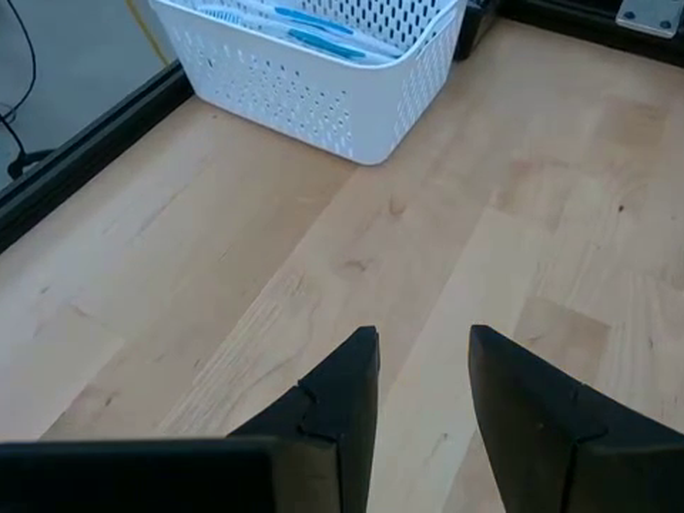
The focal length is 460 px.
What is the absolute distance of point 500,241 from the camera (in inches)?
11.17

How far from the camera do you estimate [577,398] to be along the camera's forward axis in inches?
2.62

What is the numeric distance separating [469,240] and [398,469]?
0.142 metres

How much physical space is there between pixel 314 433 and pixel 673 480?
0.131 ft

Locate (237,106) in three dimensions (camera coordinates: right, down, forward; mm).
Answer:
(-77, -111, 349)

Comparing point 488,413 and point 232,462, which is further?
point 488,413

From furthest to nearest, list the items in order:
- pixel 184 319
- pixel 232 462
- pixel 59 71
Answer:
pixel 59 71, pixel 184 319, pixel 232 462

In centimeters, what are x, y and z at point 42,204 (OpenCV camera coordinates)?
(-19.3, -3.4, 31.3)

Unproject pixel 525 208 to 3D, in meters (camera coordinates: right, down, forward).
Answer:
(0.122, -0.032, 0.297)

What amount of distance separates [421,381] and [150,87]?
293 millimetres

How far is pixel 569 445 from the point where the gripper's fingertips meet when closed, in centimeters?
5.2

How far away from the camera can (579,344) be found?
243 millimetres

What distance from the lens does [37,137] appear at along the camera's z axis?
1610 mm

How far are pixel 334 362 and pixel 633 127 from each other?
35.6 cm

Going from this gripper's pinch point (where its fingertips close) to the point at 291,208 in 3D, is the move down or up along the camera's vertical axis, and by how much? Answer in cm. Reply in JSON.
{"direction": "up", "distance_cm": 5.2}

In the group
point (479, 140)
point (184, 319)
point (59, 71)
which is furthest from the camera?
point (59, 71)

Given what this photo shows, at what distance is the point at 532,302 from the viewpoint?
259 mm

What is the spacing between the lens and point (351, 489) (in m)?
0.069

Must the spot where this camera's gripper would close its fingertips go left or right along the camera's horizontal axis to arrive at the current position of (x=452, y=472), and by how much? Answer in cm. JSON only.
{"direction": "right", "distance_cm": 3.4}

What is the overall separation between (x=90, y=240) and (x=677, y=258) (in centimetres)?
36.9

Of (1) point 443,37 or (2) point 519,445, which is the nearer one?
(2) point 519,445

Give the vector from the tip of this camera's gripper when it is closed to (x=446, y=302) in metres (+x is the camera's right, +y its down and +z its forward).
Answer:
(0.042, 0.007, 0.155)

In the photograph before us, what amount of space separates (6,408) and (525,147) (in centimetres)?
35.3

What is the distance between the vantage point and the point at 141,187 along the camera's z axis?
32.7 centimetres

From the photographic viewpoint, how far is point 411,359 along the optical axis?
0.246 meters

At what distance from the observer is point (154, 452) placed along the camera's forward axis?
37mm

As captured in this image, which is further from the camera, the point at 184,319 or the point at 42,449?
the point at 184,319
